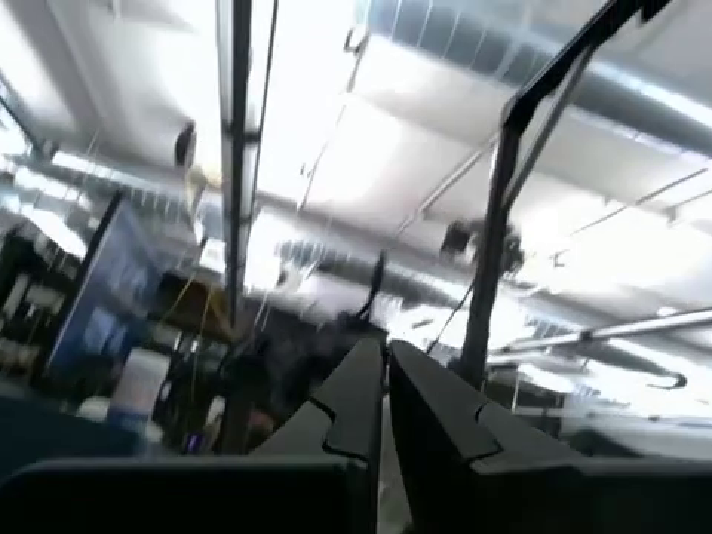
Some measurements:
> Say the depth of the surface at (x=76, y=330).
approximately 102.5 cm
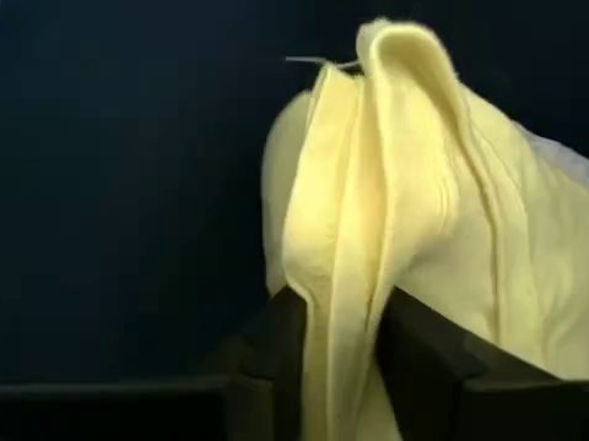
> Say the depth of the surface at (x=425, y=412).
approximately 6.9 cm
